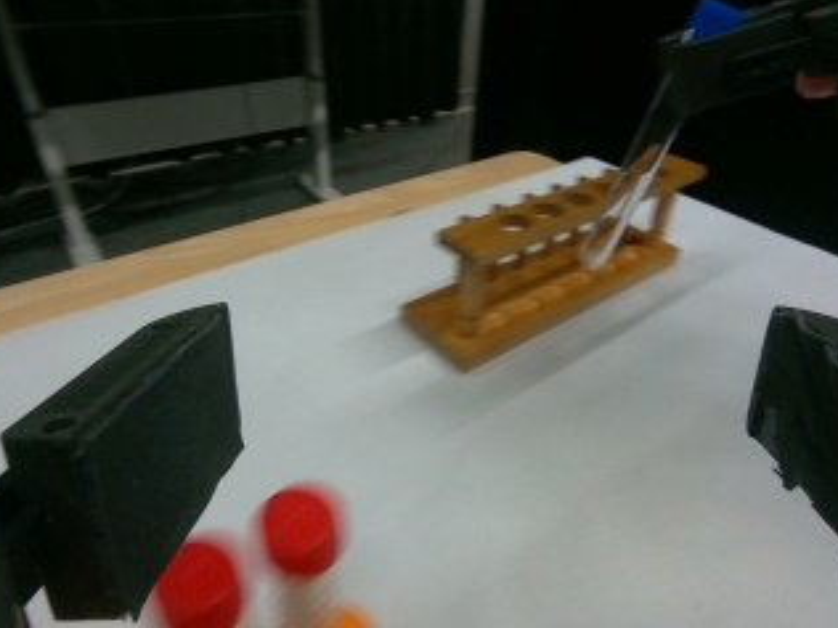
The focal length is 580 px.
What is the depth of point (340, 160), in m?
2.24
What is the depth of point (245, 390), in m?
0.34
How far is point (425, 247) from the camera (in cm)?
48.6
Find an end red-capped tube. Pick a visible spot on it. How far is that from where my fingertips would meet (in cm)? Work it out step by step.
Where the fingertips would meet: pixel (493, 344), depth ≈ 11.2 cm
End red-capped tube: pixel (300, 507), depth ≈ 13.8 cm
Ahead = object depth − fingertip depth = 13.8 − 11.2 = 2.6 cm
Right of the fingertips ≈ -4.4 cm
Down from the fingertips ≈ 4.1 cm
Straight-line distance = √(ahead² + right² + down²) = √(2.6² + (-4.4)² + 4.1²) = 6.6 cm
